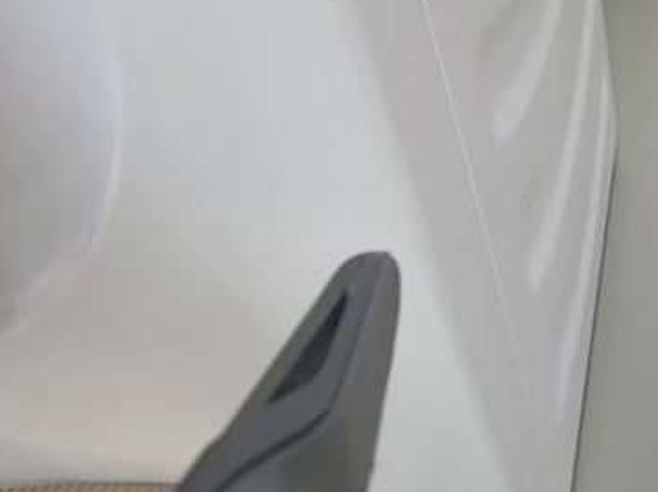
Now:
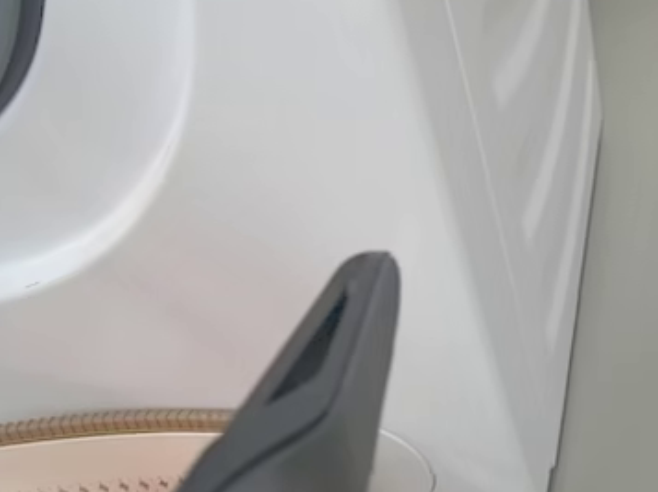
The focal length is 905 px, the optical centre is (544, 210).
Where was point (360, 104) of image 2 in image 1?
[323, 156]
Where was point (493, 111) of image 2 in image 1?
[490, 149]
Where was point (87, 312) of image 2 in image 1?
[29, 378]
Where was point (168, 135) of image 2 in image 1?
[103, 188]
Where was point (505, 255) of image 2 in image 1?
[505, 312]
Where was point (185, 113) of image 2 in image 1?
[118, 164]
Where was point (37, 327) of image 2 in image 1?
out of view
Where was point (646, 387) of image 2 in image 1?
out of view
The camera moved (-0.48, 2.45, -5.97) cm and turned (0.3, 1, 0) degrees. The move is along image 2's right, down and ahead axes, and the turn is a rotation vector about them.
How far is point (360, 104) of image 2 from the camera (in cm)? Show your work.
Match in image 1: (323, 156)
Lens distortion: small
Without the rotation = (323, 156) rotated by (-0.3, -1, 0) degrees = (306, 161)
Shift in y = 161 − 104 = 57 px
Pixels from centre = 161 − 210 = -49 px
Depth = (focal length × move down − pixels from centre × move ahead) / shift = (905 × 2.45 − (-49) × (-5.97)) / 57 = (2217.25 − 292.53) / 57 = 1924.72 / 57 = 33.8 cm
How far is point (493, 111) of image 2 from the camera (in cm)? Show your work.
Match in image 1: (490, 149)
Lens distortion: small
Without the rotation = (490, 149) rotated by (-0.3, -1, 0) degrees = (474, 154)
Shift in y = 154 − 111 = 43 px
Pixels from centre = 154 − 210 = -56 px
Depth = (focal length × move down − pixels from centre × move ahead) / shift = (905 × 2.45 − (-56) × (-5.97)) / 43 = (2217.25 − 334.32) / 43 = 1882.93 / 43 = 43.8 cm
